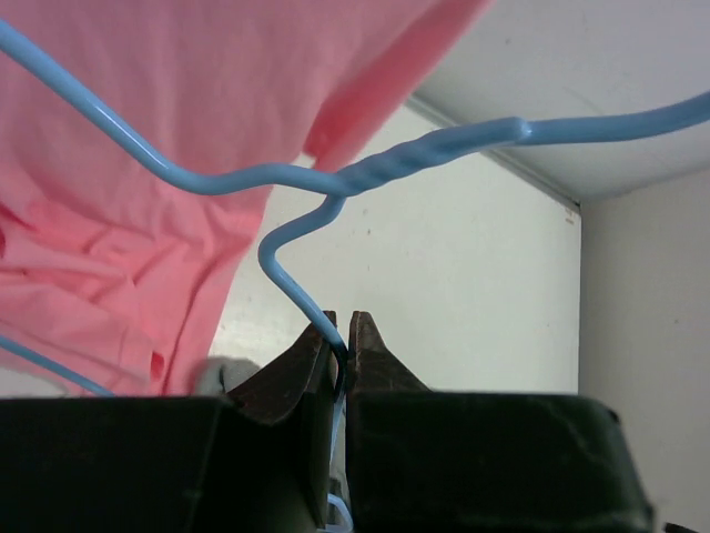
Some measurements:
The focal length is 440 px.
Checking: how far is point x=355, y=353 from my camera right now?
From the lens, point x=355, y=353 is about 102 mm away.
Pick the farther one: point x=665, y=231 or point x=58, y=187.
For point x=665, y=231 versus point x=58, y=187, the deeper object is point x=665, y=231.
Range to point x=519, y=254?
In camera coordinates, point x=519, y=254 has a depth of 751 mm.
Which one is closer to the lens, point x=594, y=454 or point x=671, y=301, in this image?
Of point x=594, y=454 and point x=671, y=301, the lower depth value goes to point x=594, y=454.
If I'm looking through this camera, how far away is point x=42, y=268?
In camera coordinates, point x=42, y=268 has a depth of 333 mm.
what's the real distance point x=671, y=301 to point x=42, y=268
Measured point to point, point x=671, y=301 and point x=42, y=268 are 938 mm apart.
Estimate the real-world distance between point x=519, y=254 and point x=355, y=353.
The straight-line distance between point x=519, y=254 and point x=355, y=353 is 709 mm.
